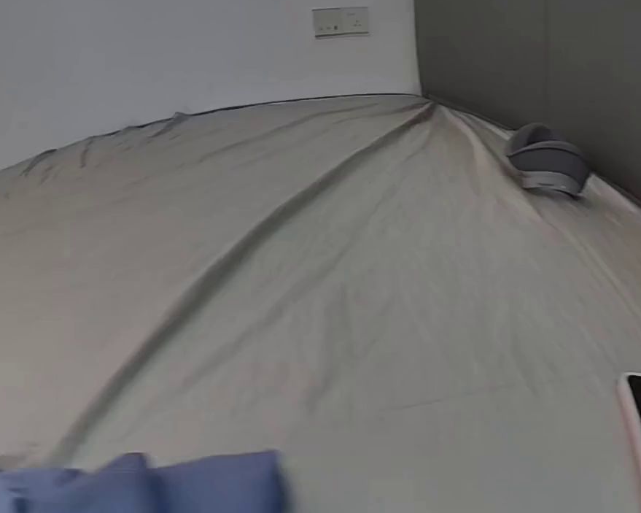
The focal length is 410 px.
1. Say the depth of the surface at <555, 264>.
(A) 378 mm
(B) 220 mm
A
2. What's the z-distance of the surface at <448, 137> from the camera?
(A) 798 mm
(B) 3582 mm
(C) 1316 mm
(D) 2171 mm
A
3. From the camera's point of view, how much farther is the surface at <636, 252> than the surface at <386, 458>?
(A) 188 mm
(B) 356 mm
A
